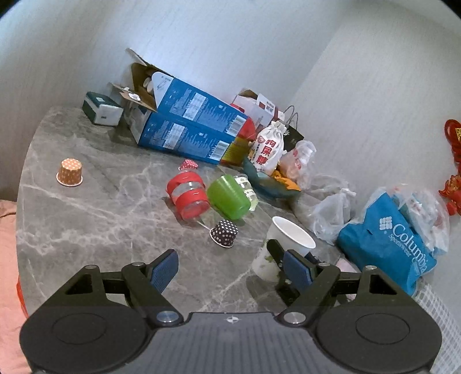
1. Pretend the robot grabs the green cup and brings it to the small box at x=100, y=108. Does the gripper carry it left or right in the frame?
Left
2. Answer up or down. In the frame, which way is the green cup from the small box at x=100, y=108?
Down
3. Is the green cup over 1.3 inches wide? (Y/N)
Y
